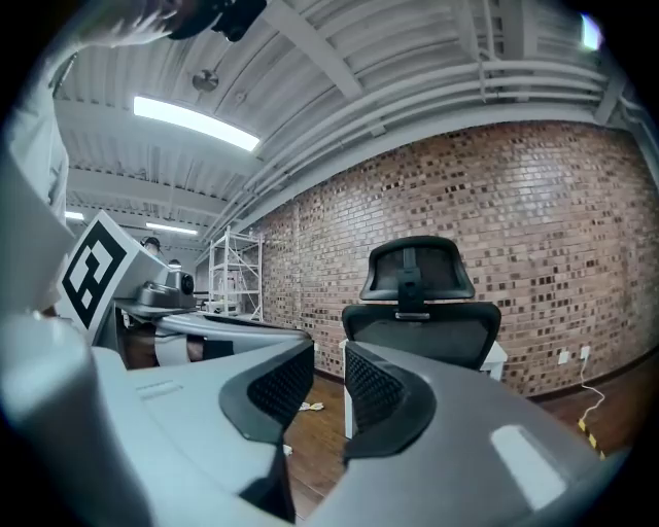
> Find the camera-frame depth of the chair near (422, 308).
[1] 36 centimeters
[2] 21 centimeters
[1] 36 centimeters
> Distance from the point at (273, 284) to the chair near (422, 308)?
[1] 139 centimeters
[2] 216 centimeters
[2] 216 centimeters
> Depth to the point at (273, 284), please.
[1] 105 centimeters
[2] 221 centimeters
[2] 221 centimeters
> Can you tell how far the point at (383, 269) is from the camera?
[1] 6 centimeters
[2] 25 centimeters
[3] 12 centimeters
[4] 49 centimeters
[4] 49 centimeters
